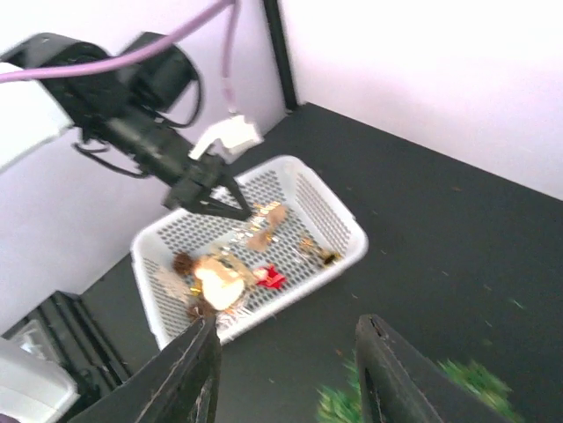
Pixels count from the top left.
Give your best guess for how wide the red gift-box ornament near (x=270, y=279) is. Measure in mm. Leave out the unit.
45

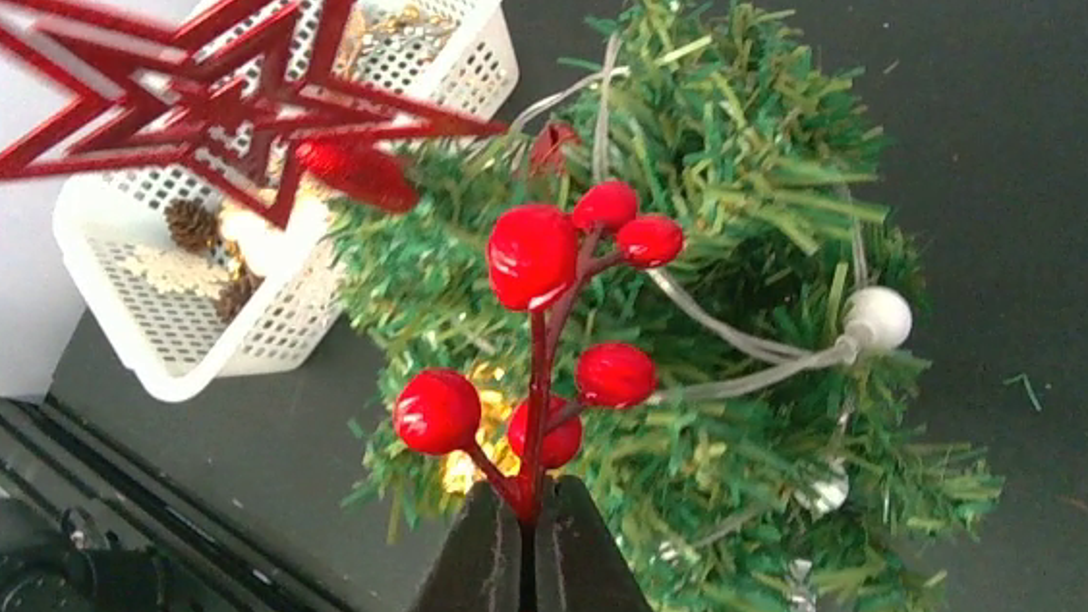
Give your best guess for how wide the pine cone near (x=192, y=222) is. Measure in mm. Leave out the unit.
37

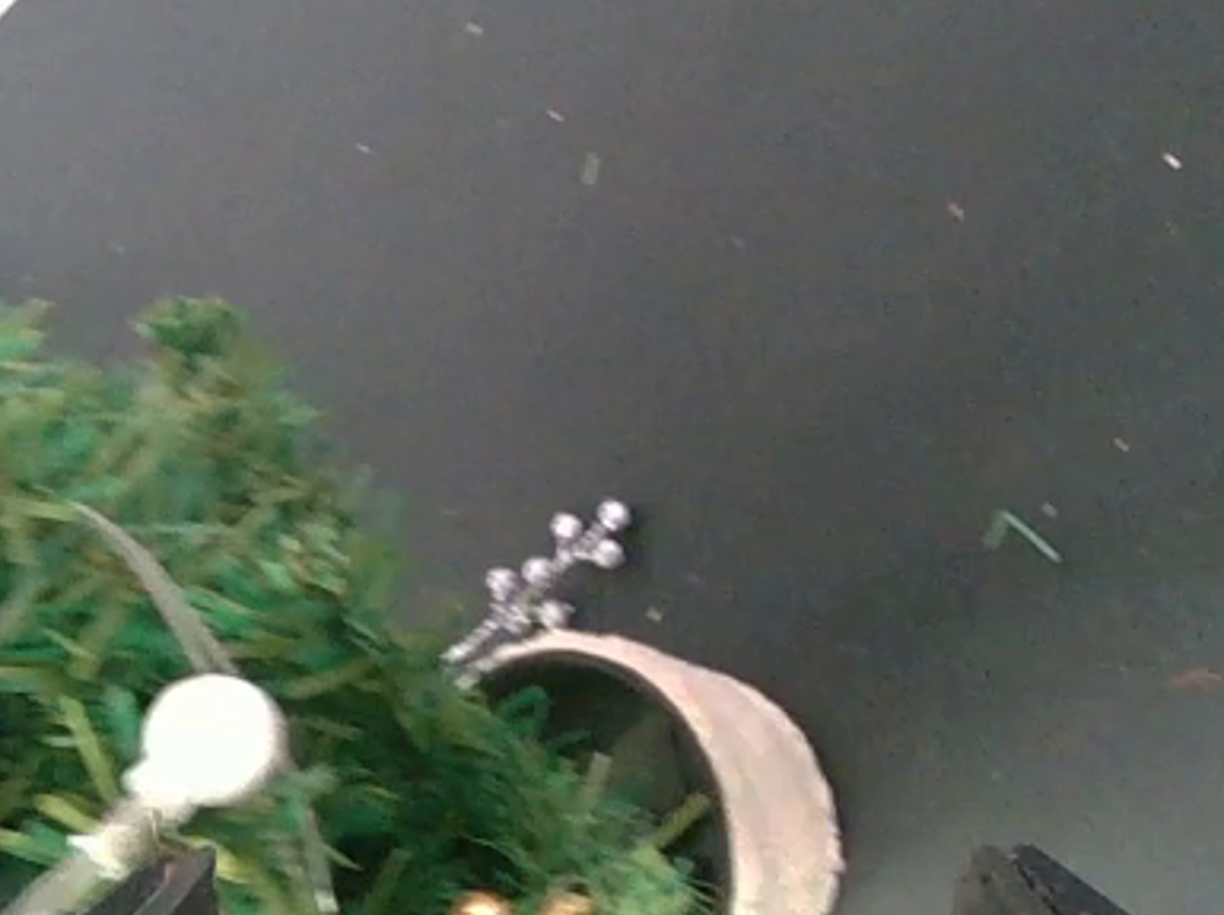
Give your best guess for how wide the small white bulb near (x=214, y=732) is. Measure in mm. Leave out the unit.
16

